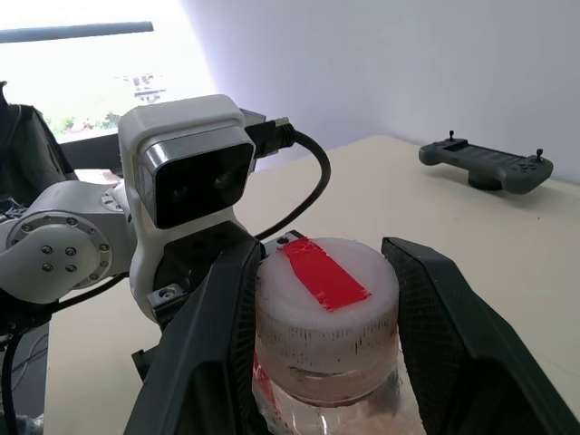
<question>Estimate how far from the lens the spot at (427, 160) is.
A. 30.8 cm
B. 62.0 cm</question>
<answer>B</answer>
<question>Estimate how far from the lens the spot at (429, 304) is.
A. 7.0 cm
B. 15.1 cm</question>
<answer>A</answer>
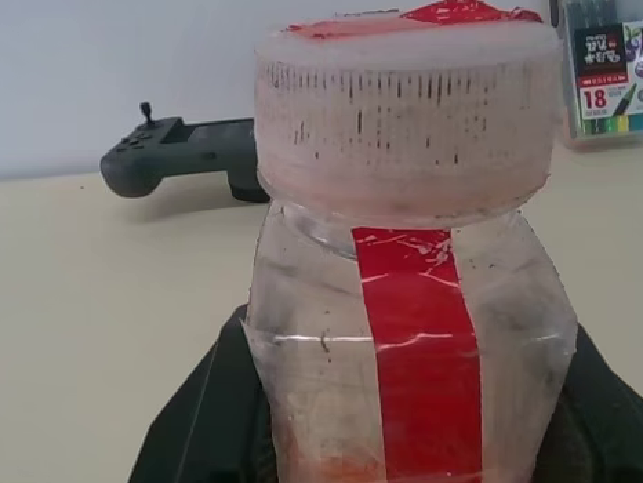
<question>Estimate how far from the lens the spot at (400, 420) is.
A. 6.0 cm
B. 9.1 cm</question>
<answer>A</answer>
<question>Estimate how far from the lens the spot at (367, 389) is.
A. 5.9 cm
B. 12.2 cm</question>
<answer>A</answer>
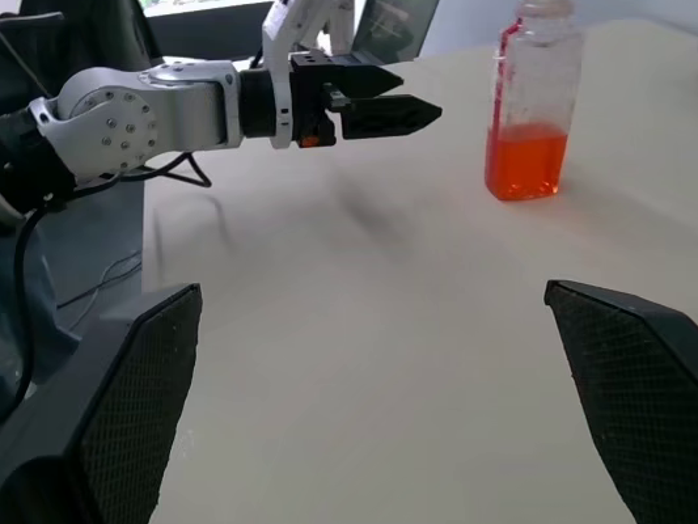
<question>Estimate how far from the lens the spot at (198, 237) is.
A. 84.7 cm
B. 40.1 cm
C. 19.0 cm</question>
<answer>B</answer>
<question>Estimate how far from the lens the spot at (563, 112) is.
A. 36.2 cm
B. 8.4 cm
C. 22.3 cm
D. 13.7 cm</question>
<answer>A</answer>
